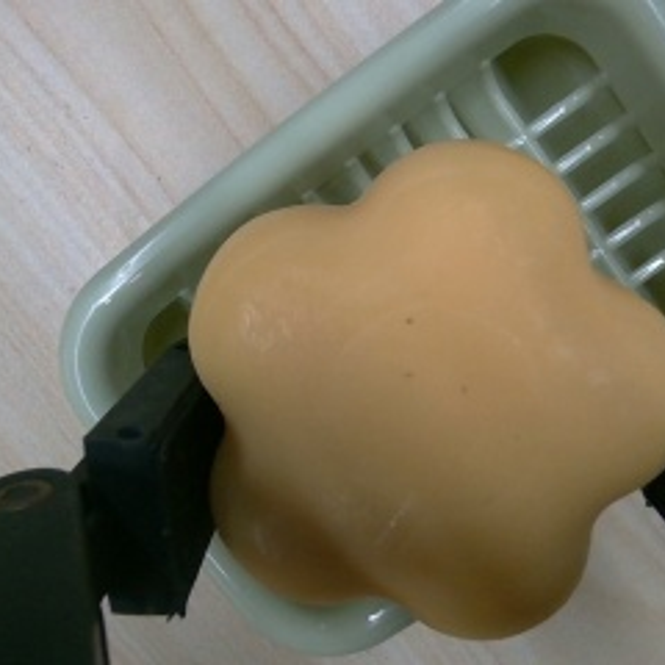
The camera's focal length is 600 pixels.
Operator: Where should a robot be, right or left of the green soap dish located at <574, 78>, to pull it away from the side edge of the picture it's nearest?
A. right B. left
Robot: B
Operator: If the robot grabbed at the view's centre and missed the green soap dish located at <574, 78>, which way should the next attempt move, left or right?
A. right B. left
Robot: A
